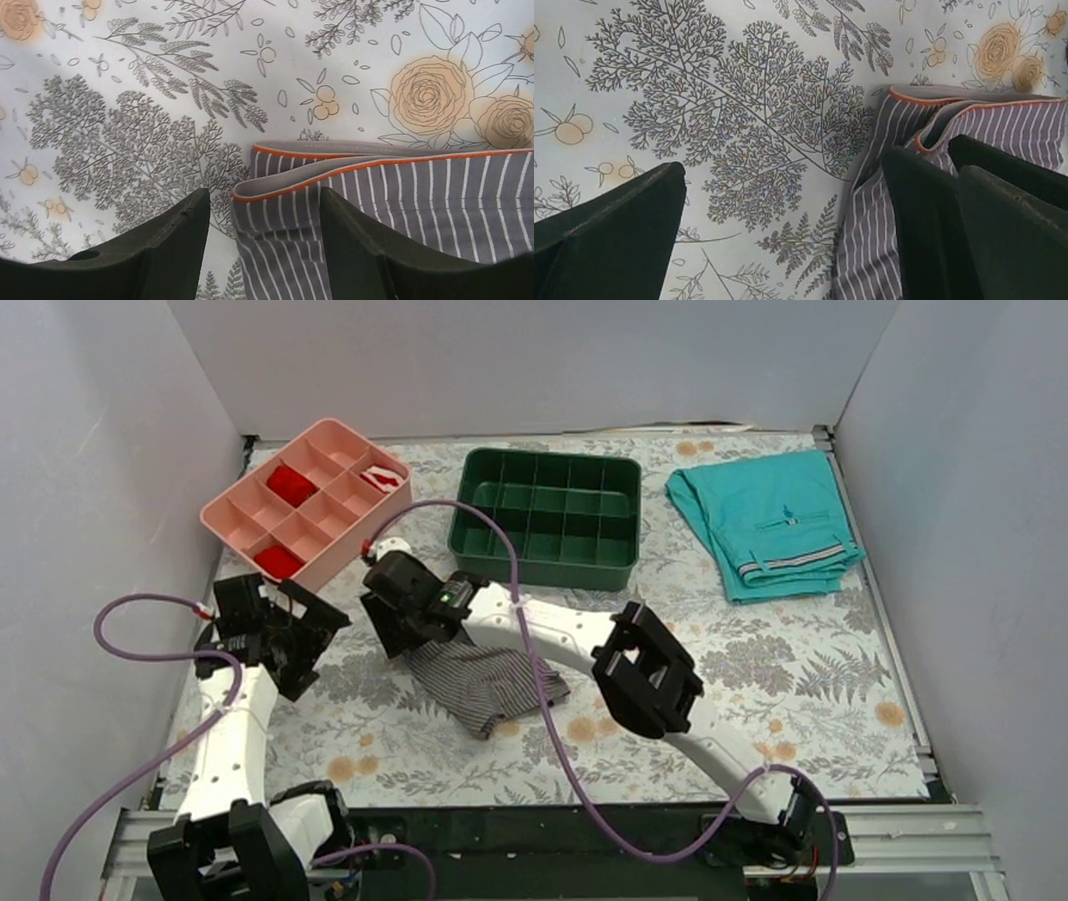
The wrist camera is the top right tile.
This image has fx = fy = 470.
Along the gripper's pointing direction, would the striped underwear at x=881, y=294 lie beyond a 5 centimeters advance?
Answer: No
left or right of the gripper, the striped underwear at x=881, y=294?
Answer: Right
